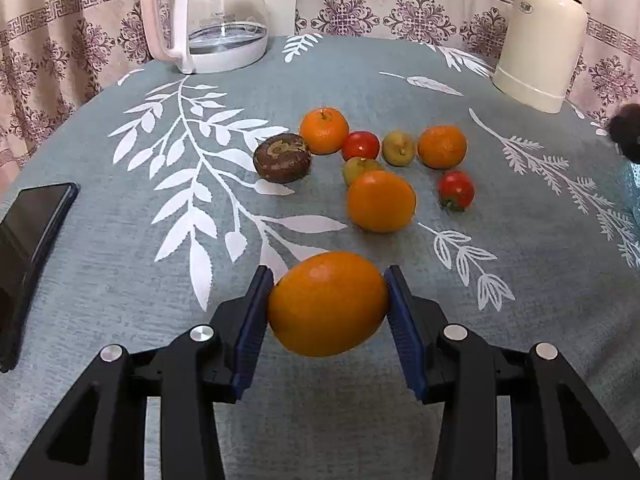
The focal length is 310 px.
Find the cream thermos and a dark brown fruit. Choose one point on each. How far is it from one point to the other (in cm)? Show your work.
Cream thermos: pixel (541, 30), depth ≈ 31.3 cm
Dark brown fruit: pixel (282, 158), depth ≈ 21.4 cm
Offset across the image ≈ 38.6 cm
Depth offset = 31.3 - 21.4 = 9.9 cm
Straight-line distance = sqrt(offset across the image^2 + depth offset^2) = sqrt(38.6^2 + 9.9^2) = 39.8 cm
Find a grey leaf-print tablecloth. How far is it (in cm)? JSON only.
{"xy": [126, 295], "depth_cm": 14.3}
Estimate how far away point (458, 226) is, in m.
0.198
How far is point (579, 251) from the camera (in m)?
0.179
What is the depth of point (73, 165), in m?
0.222
